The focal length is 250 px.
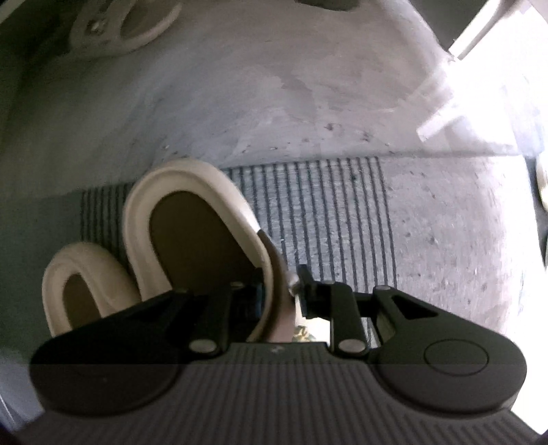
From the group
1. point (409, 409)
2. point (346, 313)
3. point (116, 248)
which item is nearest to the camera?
point (409, 409)

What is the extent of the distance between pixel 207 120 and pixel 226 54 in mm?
88

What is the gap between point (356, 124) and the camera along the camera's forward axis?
0.209m

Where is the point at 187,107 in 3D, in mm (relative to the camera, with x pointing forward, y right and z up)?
(209, -86, 106)

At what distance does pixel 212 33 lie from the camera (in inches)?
8.94

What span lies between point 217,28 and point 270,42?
7.1cm

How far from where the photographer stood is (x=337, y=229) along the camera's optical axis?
0.643ft

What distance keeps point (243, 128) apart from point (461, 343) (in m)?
0.208

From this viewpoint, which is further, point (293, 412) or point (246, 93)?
point (246, 93)

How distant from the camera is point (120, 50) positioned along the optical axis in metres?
0.218

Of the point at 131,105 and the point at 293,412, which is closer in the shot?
the point at 293,412

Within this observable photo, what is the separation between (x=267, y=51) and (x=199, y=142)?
0.125m

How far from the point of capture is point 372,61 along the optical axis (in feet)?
0.740

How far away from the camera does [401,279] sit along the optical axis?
19.4 centimetres

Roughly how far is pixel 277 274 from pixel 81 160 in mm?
237

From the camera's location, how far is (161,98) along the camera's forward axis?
0.696ft

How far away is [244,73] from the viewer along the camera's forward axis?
8.56 inches

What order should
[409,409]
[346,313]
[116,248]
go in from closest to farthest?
1. [409,409]
2. [346,313]
3. [116,248]

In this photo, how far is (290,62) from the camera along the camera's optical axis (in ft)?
0.726

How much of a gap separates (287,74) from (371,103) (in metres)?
0.085

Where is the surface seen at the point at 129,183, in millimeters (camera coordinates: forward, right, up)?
(194, -132, 33)

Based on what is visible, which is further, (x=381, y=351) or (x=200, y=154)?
(x=200, y=154)

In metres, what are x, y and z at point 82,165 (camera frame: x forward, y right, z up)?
(0.197, -0.201, 0.058)
